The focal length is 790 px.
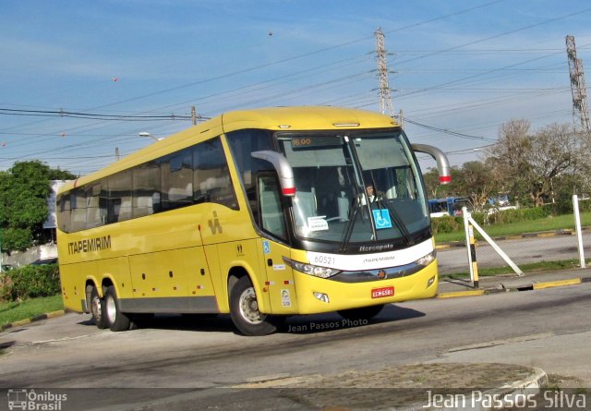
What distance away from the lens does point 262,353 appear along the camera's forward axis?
1123 cm

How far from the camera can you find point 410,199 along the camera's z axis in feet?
41.5

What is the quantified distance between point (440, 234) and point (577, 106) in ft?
73.4

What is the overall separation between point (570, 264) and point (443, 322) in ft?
32.1

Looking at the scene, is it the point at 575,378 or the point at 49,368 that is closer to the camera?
the point at 575,378

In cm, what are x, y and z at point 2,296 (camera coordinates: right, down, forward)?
(-1207, 376, 3253)

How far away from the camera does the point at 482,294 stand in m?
16.8

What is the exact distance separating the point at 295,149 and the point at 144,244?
551cm

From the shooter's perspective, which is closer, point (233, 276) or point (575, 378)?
point (575, 378)

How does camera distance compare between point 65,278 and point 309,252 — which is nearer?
point 309,252

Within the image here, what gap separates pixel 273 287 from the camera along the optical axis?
1223 cm

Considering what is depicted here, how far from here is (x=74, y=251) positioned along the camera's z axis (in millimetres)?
20344

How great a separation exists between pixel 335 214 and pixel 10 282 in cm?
2411

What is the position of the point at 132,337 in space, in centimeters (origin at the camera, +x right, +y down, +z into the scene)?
(-341, 276, 1652)

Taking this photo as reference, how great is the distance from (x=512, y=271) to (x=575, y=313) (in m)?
8.93

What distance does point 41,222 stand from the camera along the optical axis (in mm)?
66875

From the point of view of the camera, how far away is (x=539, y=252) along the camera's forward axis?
2714cm

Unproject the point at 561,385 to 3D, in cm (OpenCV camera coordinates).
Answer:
(248, 168, 737)

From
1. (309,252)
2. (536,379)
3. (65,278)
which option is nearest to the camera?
(536,379)

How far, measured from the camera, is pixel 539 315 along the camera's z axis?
490 inches

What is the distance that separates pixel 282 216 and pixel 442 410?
5.95 m

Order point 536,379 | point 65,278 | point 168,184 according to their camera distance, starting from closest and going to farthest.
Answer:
point 536,379
point 168,184
point 65,278

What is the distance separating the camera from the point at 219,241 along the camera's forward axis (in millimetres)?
13578
